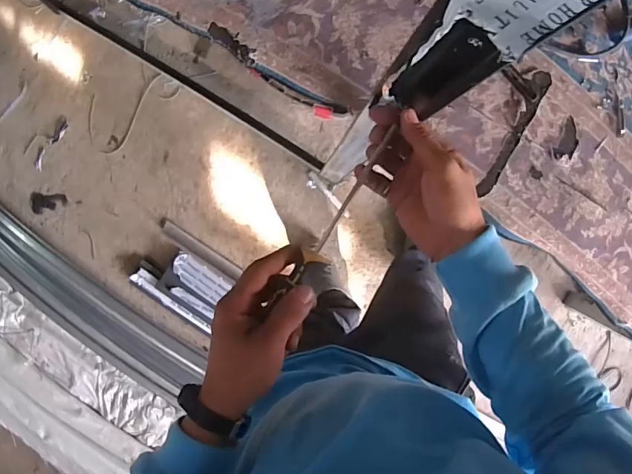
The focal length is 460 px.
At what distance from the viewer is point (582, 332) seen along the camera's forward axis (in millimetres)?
1414

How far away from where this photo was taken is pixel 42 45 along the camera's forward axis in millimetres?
1250

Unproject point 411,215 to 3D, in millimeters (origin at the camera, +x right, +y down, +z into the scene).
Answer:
(90, -21, 423)

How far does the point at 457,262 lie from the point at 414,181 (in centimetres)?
9.3

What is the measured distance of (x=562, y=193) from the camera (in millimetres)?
581

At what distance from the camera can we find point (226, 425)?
1.192ft

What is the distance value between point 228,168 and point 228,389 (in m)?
1.03

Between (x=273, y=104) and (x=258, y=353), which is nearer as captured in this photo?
(x=258, y=353)

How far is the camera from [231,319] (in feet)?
1.23

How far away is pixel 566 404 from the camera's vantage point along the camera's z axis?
1.123 ft

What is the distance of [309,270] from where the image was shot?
40.1 centimetres

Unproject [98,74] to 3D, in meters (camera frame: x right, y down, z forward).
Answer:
(-0.702, -0.515, 1.276)

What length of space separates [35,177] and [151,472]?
1.30 metres

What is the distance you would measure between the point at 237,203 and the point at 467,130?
0.88 metres

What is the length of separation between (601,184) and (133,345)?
4.426 ft

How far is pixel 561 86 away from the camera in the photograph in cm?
56.8

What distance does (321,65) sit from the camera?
563mm

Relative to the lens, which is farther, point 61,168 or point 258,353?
point 61,168

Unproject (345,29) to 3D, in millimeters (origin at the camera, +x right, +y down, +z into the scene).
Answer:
(35, -272, 556)

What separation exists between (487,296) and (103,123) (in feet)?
4.29
